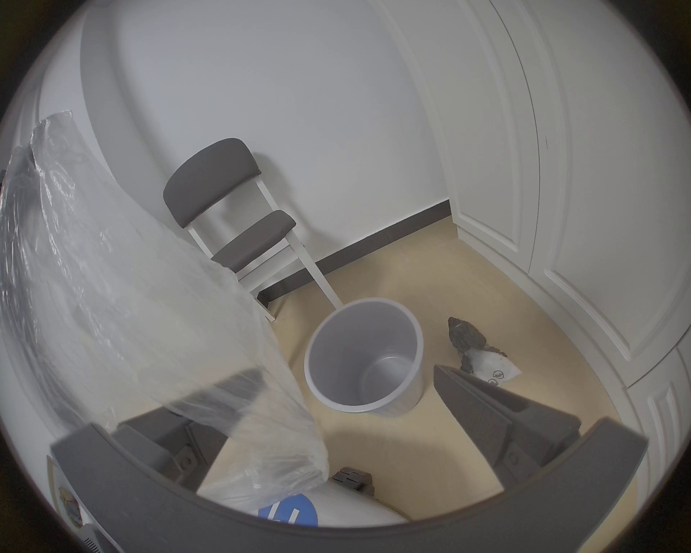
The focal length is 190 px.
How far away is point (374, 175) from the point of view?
768 millimetres

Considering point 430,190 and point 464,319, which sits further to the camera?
point 430,190

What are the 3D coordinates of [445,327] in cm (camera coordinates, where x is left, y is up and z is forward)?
(-29.9, -14.9, 50.6)

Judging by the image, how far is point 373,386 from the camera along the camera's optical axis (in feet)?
1.551

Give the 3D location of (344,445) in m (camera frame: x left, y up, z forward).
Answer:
(0.001, -0.432, 0.377)

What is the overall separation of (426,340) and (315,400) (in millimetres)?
385

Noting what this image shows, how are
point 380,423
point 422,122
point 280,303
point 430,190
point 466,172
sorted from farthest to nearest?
point 280,303 → point 430,190 → point 422,122 → point 466,172 → point 380,423

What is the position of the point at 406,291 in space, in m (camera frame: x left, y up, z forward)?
(-0.231, -0.051, 0.685)

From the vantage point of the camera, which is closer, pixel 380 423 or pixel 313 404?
pixel 380 423

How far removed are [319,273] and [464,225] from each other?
0.582 metres

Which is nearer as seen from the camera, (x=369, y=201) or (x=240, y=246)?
(x=240, y=246)

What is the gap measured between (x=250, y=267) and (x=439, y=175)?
0.921 m

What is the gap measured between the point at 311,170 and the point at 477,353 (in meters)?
0.857

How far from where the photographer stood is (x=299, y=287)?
1.045 metres

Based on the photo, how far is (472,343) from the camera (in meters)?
0.350

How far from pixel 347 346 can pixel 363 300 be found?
136 millimetres

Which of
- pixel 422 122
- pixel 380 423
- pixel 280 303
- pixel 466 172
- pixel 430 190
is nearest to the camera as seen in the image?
pixel 380 423

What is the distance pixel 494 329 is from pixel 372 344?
35.0 cm

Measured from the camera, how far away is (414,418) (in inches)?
14.44

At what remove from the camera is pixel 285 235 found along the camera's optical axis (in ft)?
1.312

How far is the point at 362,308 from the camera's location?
0.407 metres

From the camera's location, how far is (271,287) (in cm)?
102.4

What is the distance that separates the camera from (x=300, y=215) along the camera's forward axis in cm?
83.4
